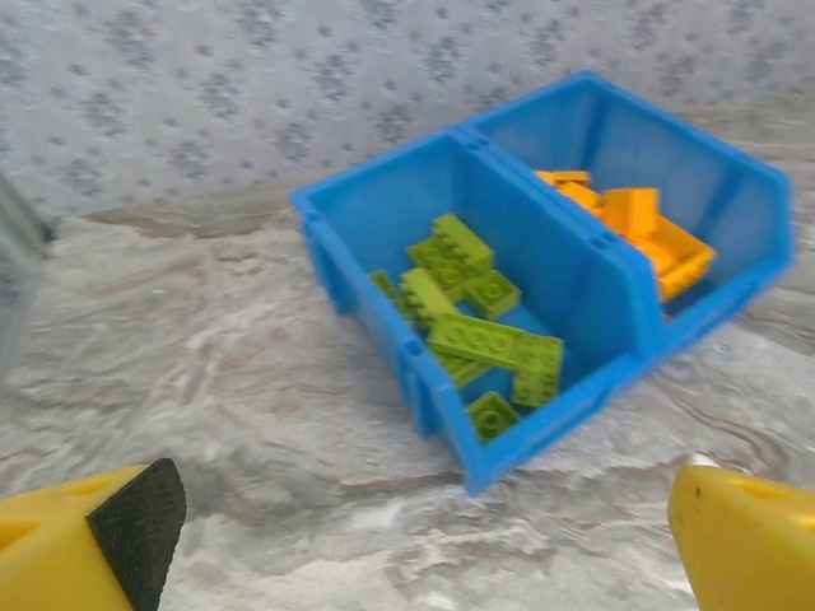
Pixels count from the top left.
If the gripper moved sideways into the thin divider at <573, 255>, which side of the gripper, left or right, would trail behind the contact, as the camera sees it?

left

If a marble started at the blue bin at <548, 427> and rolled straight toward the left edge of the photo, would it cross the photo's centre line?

yes

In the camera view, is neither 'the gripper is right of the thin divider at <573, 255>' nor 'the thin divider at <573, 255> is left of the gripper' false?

no

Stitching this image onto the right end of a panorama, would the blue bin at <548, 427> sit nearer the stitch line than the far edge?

no

